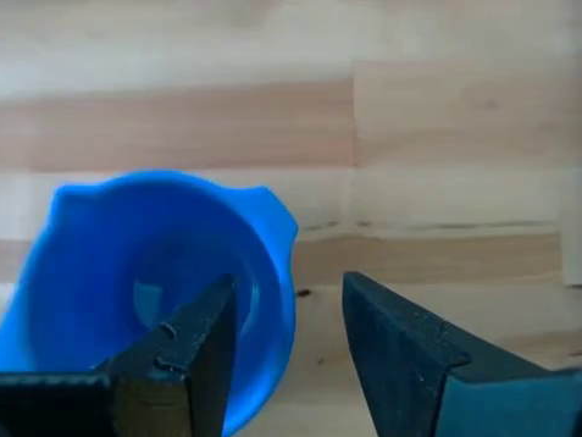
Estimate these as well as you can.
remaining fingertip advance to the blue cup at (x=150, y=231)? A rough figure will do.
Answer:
In the gripper's forward direction, the gap from the tips to the blue cup at (x=150, y=231) measures 3 cm.
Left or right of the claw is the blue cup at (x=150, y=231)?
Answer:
Horizontally, the blue cup at (x=150, y=231) is offset from the gripper to the left.
